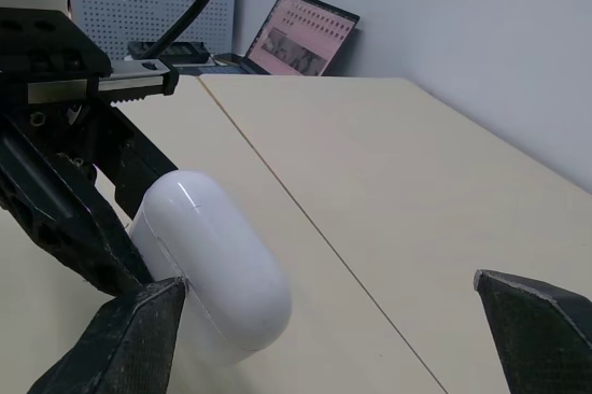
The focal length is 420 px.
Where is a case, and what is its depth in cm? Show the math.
Pixel: (212, 261)
Endpoints: (154, 184), (263, 348)
Apparent size = √((263 - 154)² + (348 - 184)²) = 197 px
Physical size ≈ 5.1 cm
Depth = focal length × physical size / apparent size = 420 × 5.1 / 197 = 10.9 cm
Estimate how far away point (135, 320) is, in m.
0.074
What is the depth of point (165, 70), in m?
0.156
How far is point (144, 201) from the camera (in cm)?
11.1
